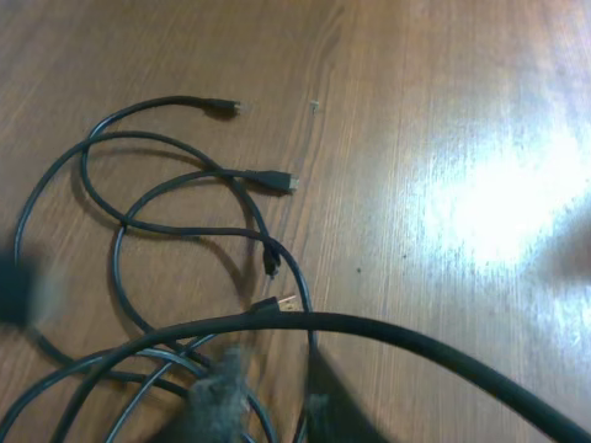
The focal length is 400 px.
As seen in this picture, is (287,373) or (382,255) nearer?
(287,373)

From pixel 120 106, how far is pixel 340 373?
0.993 ft

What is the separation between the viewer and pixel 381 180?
35.6cm

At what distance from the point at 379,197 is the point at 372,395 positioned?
0.522 ft

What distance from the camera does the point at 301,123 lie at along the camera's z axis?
37.7 cm

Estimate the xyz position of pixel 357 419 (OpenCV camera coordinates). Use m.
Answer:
(0.009, 0.030, 0.061)

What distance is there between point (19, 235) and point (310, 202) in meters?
0.231

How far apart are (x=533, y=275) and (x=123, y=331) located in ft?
1.048

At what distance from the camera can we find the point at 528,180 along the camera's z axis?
371 mm

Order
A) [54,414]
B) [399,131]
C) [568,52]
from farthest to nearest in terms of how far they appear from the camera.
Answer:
[568,52] → [399,131] → [54,414]

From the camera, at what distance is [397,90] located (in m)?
0.408

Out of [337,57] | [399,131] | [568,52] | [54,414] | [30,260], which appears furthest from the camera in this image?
[568,52]

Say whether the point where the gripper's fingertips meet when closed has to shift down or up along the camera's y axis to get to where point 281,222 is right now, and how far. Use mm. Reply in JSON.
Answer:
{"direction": "up", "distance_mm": 33}

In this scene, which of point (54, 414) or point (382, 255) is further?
point (382, 255)

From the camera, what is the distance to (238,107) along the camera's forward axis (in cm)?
37.6

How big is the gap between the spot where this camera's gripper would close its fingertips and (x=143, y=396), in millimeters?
207

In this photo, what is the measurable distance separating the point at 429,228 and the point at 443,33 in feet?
0.833

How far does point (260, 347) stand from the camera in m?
0.281

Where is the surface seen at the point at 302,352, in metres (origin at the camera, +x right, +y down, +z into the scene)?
(0.005, 0.093, 0.283)

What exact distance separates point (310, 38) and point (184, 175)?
0.216 meters

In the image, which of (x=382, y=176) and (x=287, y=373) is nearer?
(x=287, y=373)

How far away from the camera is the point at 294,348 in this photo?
0.930 feet

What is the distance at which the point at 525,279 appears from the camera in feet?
1.067

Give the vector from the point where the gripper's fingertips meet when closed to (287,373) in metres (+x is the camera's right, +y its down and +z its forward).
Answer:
(-0.001, 0.071, 0.180)

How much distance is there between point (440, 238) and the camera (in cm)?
33.5

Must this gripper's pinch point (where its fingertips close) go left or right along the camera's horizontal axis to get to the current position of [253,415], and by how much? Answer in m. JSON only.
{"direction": "left", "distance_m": 0.023}

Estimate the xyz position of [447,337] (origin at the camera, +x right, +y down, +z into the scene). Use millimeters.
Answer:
(112, 86, 298)
